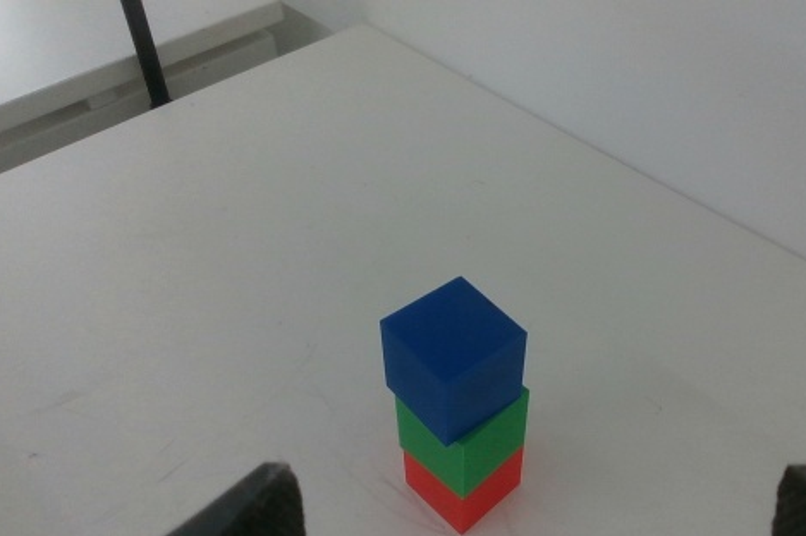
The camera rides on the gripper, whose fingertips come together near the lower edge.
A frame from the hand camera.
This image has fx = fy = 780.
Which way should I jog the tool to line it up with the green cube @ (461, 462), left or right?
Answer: left
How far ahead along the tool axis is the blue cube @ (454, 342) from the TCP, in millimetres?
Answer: 242 mm in the pointing direction.
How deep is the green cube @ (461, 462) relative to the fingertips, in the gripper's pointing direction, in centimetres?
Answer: Looks like 24.7 cm.
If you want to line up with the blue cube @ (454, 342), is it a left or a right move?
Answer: It's left for the blue cube @ (454, 342).
